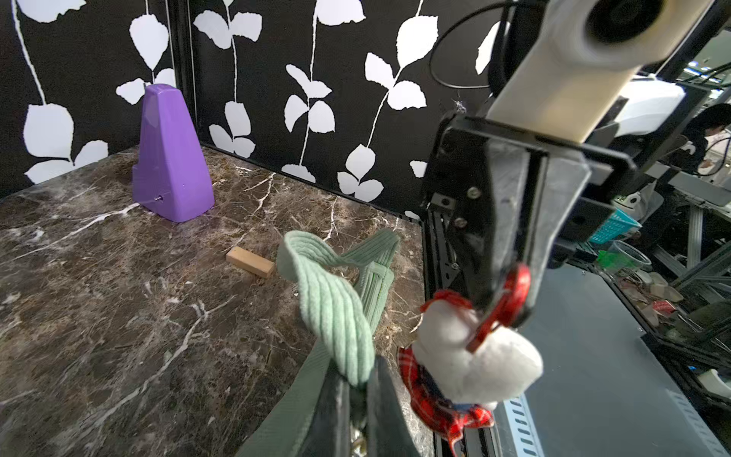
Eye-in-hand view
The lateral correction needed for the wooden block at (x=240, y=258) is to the left.
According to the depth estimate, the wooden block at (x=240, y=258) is 42.3 cm from the camera.
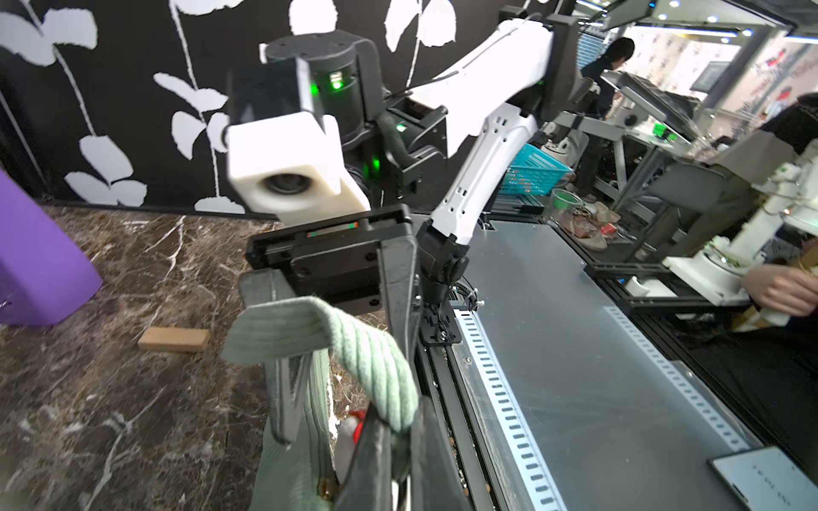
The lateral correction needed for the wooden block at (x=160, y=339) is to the left.
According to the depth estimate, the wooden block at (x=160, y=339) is 37.9 cm from the camera.
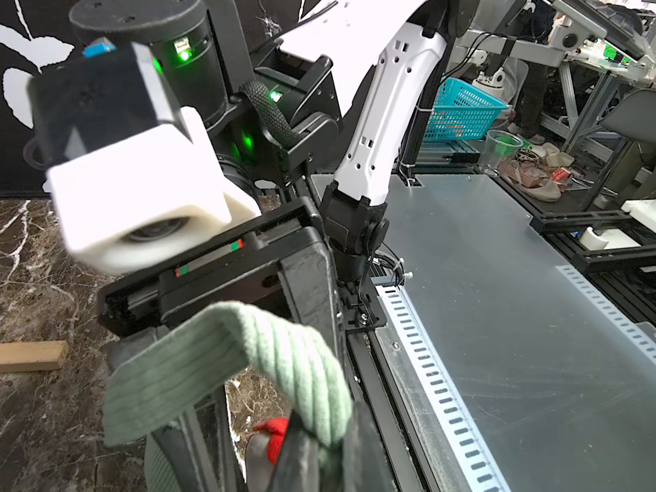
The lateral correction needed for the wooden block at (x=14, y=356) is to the left.
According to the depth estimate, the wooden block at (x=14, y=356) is 37.0 cm from the camera.
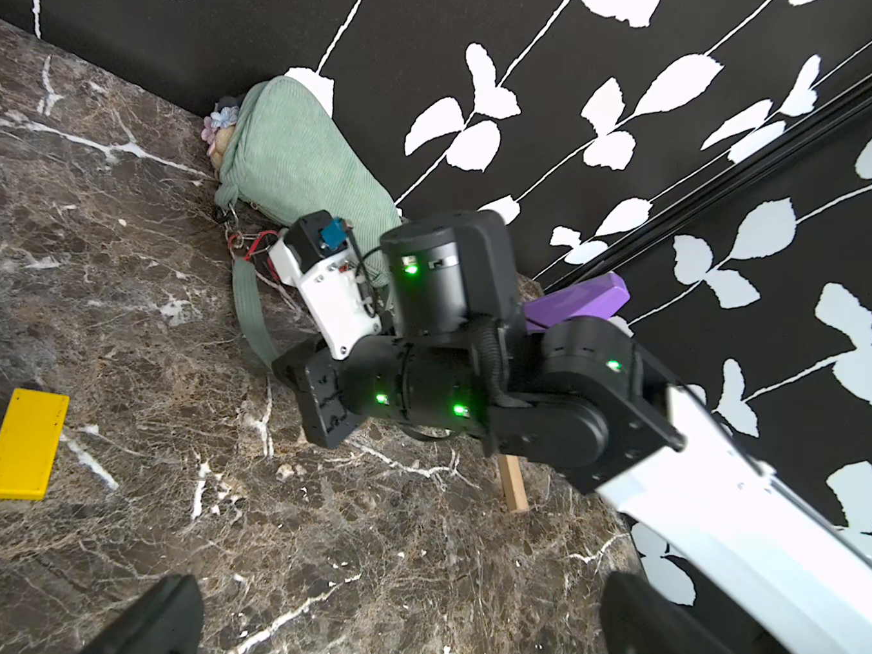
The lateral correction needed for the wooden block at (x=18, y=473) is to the left.
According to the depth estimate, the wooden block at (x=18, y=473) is 25.1 cm from the camera.
